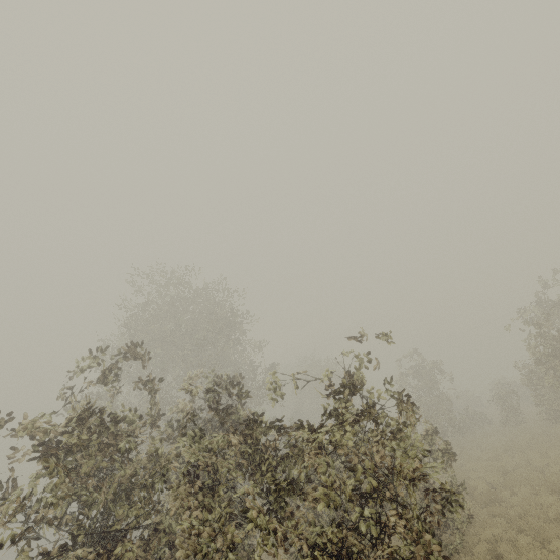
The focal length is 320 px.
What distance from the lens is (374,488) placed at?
489cm

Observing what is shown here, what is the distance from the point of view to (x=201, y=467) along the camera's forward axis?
520 centimetres

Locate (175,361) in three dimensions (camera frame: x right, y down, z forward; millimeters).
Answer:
(-7098, 5593, 21326)

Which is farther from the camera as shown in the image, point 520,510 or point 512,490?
point 512,490

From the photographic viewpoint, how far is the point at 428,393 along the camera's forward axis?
25592 mm

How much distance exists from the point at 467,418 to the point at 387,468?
26935 millimetres

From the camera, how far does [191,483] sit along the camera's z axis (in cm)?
576

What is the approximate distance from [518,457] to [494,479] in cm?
395

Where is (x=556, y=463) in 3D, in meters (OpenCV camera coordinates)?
(10.82, 7.29, 12.79)

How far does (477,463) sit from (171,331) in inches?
739

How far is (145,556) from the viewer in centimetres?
593

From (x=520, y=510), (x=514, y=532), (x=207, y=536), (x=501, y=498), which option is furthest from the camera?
(x=501, y=498)

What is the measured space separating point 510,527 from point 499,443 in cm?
1149

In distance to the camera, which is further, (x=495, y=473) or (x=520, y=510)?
(x=495, y=473)

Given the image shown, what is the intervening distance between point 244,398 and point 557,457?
532 inches

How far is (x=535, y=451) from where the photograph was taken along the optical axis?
15.4 metres

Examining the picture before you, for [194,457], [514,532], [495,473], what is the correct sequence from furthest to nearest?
[495,473], [514,532], [194,457]

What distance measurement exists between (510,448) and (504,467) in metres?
4.24

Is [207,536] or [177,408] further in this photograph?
[177,408]

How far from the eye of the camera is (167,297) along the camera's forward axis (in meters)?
19.5

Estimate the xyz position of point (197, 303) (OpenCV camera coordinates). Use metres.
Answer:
(-5.38, 1.65, 20.66)
